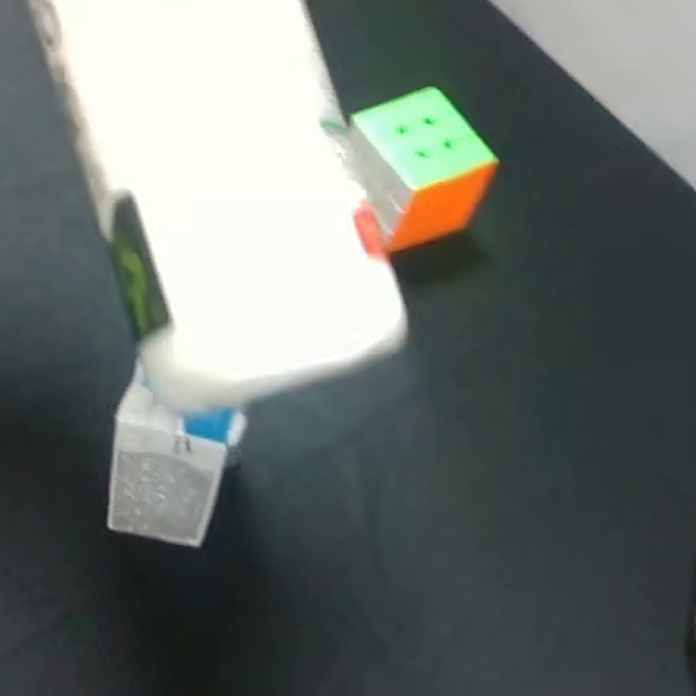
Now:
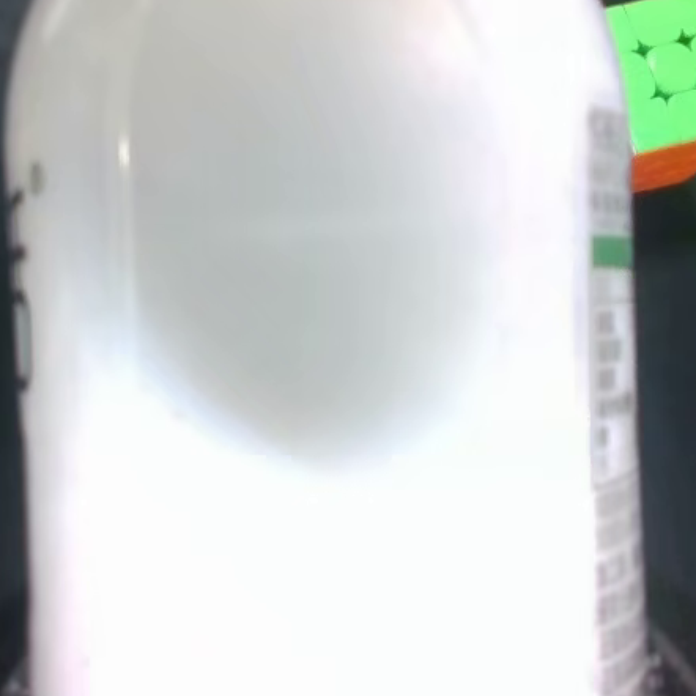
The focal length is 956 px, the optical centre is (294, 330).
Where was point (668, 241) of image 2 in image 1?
[460, 266]
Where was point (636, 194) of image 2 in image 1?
[431, 239]
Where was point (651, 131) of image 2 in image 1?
[419, 177]
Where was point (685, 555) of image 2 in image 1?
[521, 473]
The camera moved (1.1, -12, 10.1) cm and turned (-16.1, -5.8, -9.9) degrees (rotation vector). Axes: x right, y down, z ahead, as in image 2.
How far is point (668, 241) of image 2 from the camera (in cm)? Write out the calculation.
In image 1: (460, 266)
Lens distortion: small
With the camera's turn undone = (460, 266) rotated by (16.1, 5.8, 9.9) degrees = (608, 21)
Disparity in y = 21 - 241 = -220 px
Pixels from centre = 21 - 330 = -309 px
Depth = (focal length * move down - pixels from centre * move ahead) / disparity = (956 * (-12) - (-309) * 10.1) / (-220) = (-11472 - (-3120.9)) / (-220) = -8351.1 / (-220) = 38.0 cm
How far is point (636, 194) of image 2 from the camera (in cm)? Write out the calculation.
In image 1: (431, 239)
Lens distortion: small
With the camera's turn undone = (431, 239) rotated by (16.1, 5.8, 9.9) degrees = (584, -14)
Disparity in y = -14 - 194 = -208 px
Pixels from centre = -14 - 330 = -344 px
Depth = (focal length * move down - pixels from centre * move ahead) / disparity = (956 * (-12) - (-344) * 10.1) / (-208) = (-11472 - (-3474.4)) / (-208) = -7997.6 / (-208) = 38.5 cm
